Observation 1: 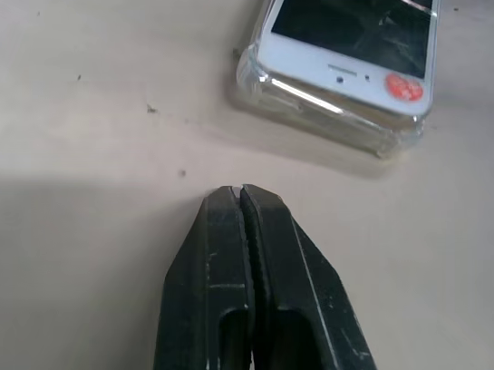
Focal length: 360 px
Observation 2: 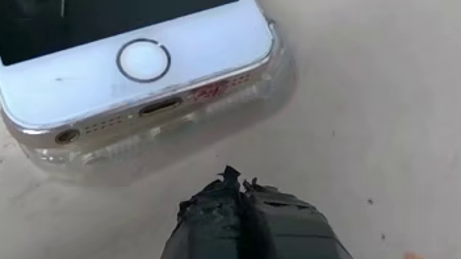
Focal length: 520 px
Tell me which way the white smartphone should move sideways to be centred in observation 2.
Right
